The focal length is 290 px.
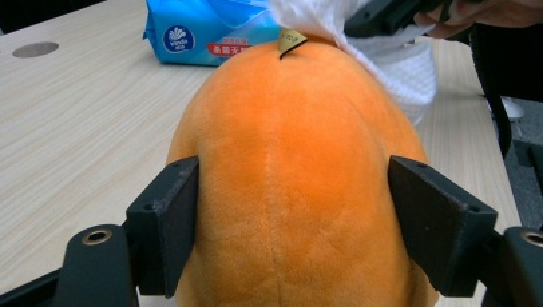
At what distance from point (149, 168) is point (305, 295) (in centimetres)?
18.0

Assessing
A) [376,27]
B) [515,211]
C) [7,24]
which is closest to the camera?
[376,27]

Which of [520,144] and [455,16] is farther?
[520,144]

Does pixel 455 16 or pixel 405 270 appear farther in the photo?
pixel 455 16

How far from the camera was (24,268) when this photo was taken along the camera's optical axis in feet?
0.51

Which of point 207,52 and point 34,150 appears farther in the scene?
point 207,52

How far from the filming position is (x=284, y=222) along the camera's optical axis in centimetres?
6.7

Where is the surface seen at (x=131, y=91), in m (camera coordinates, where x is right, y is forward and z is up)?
(-0.142, 0.292, 0.063)

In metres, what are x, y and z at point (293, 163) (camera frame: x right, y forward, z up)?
(0.005, 0.071, -0.002)

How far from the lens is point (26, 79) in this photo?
308 mm

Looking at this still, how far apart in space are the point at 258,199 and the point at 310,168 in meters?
0.01

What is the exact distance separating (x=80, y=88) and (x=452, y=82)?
0.39 m

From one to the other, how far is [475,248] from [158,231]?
0.232 ft

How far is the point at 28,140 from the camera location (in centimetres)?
23.4

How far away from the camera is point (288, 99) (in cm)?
8.2

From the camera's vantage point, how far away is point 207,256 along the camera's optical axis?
2.93 inches

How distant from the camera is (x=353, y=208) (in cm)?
6.9

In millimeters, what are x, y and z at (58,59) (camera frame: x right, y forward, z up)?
(-256, 344, 113)

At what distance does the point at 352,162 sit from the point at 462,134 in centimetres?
22.8

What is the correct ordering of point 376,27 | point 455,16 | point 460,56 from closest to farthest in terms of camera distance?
1. point 376,27
2. point 455,16
3. point 460,56

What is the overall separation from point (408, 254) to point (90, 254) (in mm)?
76

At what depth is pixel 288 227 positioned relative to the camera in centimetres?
6.6

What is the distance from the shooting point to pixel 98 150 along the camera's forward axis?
0.23 meters
